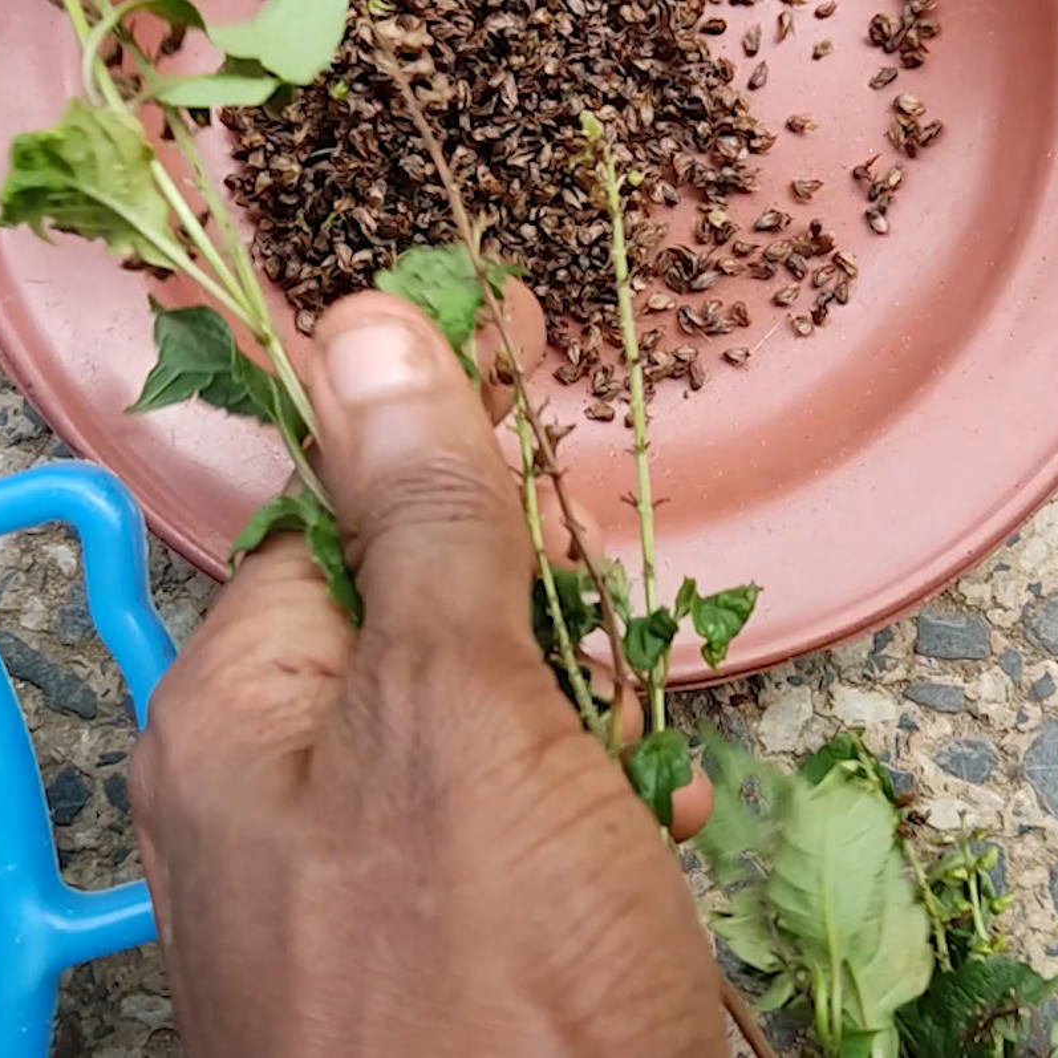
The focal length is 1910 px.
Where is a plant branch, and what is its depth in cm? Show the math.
Position in the image: (509, 363)
Endpoints: (364, 11), (617, 750)
Size in pixels = √((617 - 364)² + (750 - 11)²) = 781 px
Physical size ≈ 12.0 cm
Depth = focal length · physical size / size in pixels = 1910 · 12.0 / 781 = 29.3 cm
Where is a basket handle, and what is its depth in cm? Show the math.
Position in the image: (112, 620)
Endpoints: (53, 466), (114, 952)
Size in pixels = √((114 - 53)² + (952 - 466)²) = 490 px
Physical size ≈ 9.3 cm
Depth = focal length · physical size / size in pixels = 1910 · 9.3 / 490 = 36.3 cm
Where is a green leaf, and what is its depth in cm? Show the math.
Position in the image: (851, 896)
Endpoints: (814, 786), (890, 1024)
Size in pixels = √((890 - 814)² + (1024 - 786)²) = 250 px
Physical size ≈ 4.5 cm
Depth = focal length · physical size / size in pixels = 1910 · 4.5 / 250 = 34.4 cm
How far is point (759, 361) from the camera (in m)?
0.44
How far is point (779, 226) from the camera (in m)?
0.45
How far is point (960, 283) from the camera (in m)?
0.43
